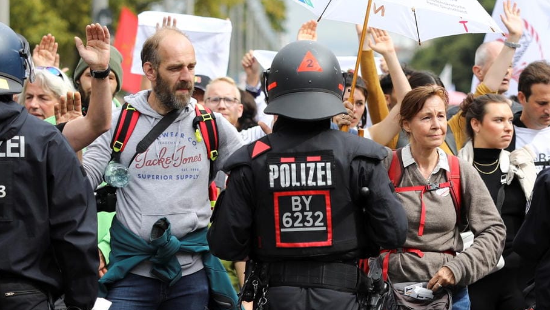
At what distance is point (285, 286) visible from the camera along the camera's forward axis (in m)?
5.03

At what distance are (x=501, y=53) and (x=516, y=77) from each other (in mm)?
2707

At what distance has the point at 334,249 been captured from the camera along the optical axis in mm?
5011

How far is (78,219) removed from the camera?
474cm

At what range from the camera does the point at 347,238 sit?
5.04m

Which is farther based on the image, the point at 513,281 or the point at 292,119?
the point at 513,281

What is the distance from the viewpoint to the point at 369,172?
5054mm

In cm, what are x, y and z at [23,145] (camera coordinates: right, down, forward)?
(-97, -3, 465)

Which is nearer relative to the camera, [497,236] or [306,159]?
[306,159]

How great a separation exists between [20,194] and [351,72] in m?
4.45

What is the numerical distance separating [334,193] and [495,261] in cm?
130

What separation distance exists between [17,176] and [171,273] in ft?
4.15

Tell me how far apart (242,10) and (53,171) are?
5387 centimetres

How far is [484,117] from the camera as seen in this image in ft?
21.7

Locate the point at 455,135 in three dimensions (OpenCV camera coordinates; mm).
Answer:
(1091, -117, 7326)

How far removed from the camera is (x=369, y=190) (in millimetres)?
5024

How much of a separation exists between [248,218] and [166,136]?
35.1 inches

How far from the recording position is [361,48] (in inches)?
267

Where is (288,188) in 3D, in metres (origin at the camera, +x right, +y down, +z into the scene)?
(0.06, 0.14, 5.03)

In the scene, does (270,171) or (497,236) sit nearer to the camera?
(270,171)

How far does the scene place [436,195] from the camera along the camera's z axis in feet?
19.8
